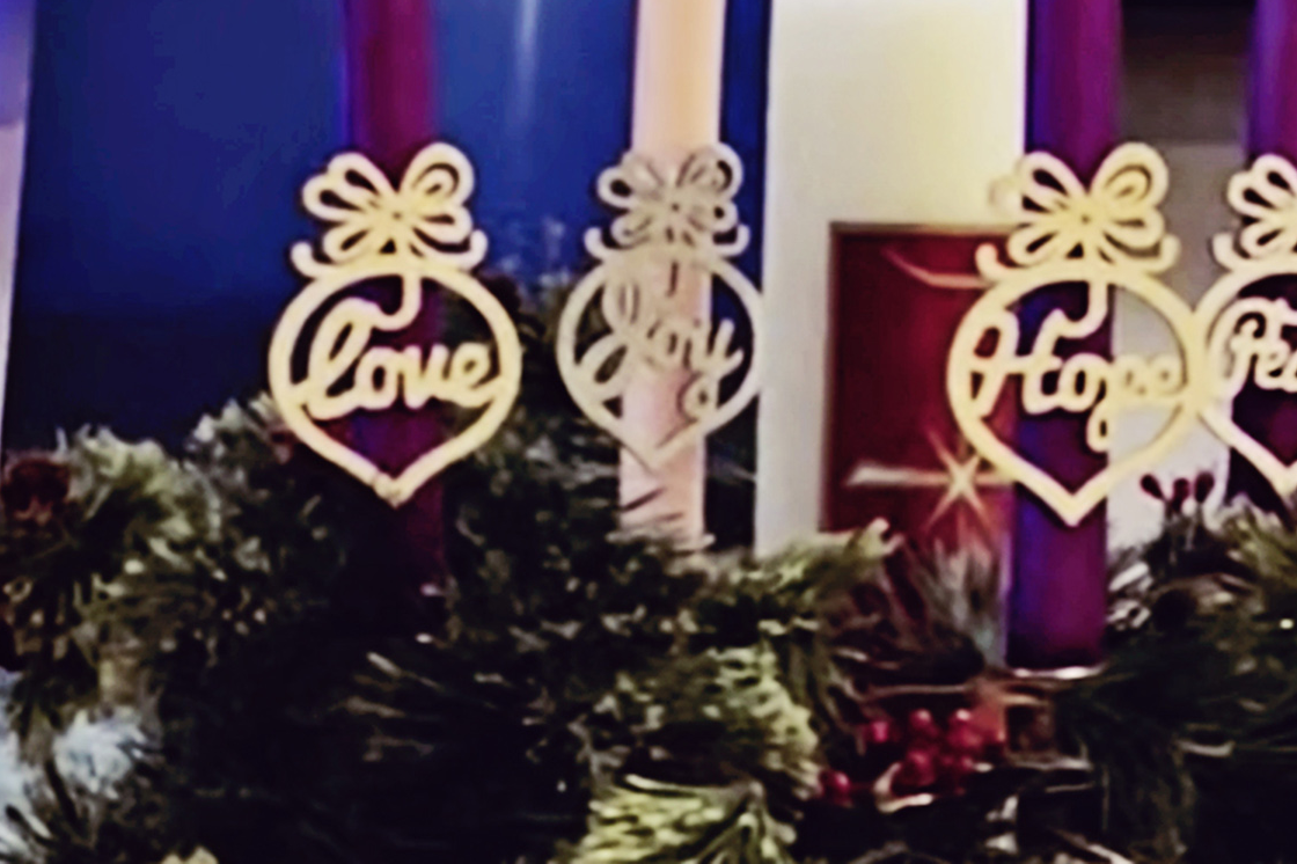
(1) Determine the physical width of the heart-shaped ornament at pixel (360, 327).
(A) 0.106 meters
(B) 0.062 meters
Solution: B
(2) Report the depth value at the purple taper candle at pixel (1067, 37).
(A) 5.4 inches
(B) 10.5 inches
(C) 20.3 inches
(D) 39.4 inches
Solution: D
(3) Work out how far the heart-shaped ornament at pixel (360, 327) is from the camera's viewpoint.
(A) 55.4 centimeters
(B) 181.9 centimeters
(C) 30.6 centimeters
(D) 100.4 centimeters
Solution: D
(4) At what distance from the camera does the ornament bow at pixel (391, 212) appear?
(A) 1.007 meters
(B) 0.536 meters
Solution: A
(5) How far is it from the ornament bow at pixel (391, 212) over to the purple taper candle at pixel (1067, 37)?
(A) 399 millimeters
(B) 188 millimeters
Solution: B
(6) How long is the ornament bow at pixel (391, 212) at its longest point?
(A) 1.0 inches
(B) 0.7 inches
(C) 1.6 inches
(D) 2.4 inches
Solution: C
